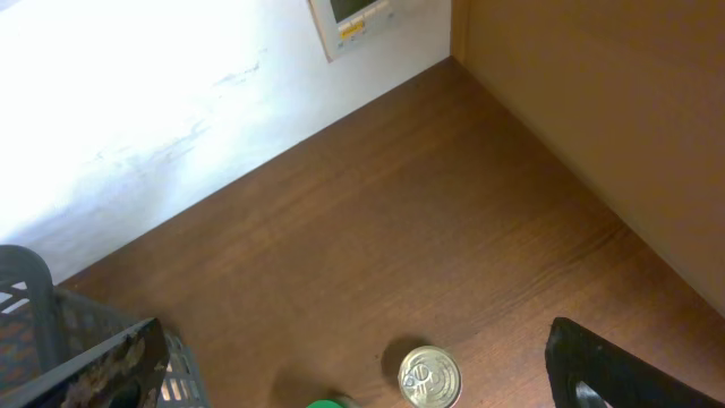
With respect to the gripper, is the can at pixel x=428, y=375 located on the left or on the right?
Should be right.
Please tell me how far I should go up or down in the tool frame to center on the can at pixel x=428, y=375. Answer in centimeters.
It's 30.3 cm down in the gripper's frame.
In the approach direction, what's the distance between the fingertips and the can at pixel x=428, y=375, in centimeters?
Approximately 24.5 cm.
